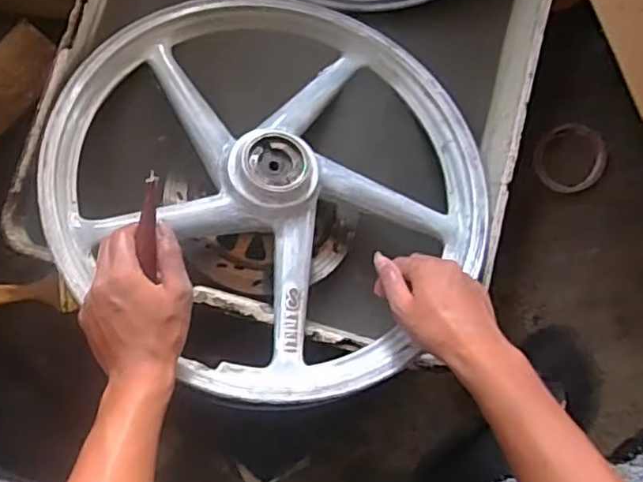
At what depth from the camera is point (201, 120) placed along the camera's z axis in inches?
24.38

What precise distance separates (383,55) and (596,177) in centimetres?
30.2

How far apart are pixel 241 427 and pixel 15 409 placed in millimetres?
246

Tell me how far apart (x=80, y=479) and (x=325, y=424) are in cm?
37.4

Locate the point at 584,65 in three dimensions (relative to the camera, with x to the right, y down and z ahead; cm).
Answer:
(31.9, -21.8, 77.5)

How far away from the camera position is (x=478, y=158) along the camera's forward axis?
0.660 metres

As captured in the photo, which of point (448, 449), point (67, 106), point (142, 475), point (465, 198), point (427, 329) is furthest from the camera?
point (448, 449)

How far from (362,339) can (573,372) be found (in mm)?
260

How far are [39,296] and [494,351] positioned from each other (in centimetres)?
49.0

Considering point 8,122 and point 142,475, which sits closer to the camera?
point 142,475

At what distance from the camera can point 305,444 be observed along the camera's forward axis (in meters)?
0.706

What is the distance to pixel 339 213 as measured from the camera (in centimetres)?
67.9

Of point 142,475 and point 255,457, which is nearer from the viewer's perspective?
point 142,475

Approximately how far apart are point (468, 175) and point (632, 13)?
0.240 meters

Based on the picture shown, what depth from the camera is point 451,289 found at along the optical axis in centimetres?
51.9

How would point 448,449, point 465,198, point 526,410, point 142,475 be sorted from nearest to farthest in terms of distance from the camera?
1. point 142,475
2. point 526,410
3. point 465,198
4. point 448,449

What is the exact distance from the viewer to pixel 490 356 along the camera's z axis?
47.6 cm

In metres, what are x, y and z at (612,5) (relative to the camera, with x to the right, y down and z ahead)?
(0.307, -0.252, 0.672)

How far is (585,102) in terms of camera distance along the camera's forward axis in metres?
0.776

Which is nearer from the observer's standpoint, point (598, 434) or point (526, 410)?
point (526, 410)

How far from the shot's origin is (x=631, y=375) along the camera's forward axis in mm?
760

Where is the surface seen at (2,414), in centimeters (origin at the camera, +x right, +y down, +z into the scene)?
(-32.4, 17.7, 59.2)

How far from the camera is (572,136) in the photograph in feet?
2.542
